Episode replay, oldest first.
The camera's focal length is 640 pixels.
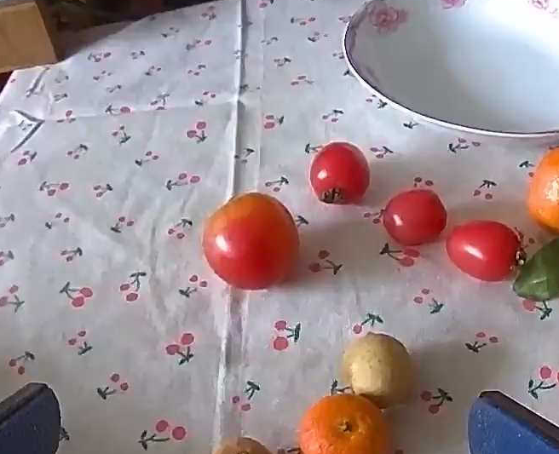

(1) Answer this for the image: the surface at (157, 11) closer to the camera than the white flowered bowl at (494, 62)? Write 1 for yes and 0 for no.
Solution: 0
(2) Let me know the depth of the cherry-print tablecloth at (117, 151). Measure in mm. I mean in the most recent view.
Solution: 378 mm
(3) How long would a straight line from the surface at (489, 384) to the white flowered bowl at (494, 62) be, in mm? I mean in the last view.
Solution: 227 mm
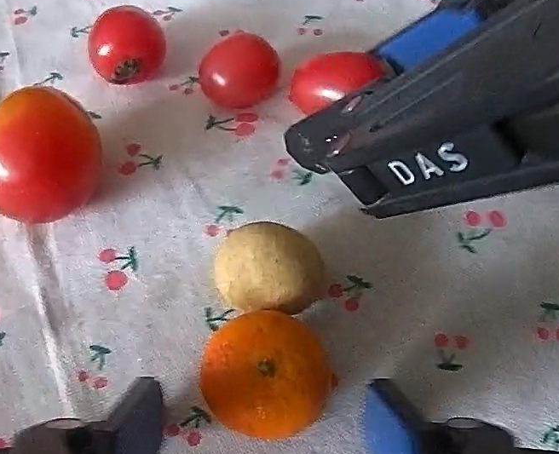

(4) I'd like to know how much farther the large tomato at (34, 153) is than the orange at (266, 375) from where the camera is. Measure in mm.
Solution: 29 mm
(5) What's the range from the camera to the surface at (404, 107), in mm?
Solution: 126 mm
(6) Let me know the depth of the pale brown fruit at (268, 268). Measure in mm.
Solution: 166 mm
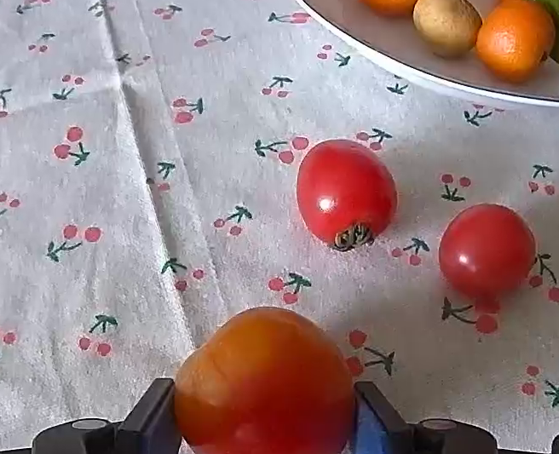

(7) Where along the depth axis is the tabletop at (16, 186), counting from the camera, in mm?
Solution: 217 mm
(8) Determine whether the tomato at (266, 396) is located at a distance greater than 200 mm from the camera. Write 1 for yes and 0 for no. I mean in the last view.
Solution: 0
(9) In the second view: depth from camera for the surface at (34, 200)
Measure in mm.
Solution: 181 mm
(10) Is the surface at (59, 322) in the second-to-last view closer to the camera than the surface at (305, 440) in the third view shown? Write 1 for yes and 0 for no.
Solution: 0
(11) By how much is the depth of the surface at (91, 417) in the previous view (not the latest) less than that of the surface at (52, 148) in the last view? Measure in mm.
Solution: 63 mm
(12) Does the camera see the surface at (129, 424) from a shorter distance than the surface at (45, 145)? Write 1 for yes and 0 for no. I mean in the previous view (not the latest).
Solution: 1
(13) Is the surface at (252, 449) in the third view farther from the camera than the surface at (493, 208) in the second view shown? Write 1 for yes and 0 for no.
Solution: 0
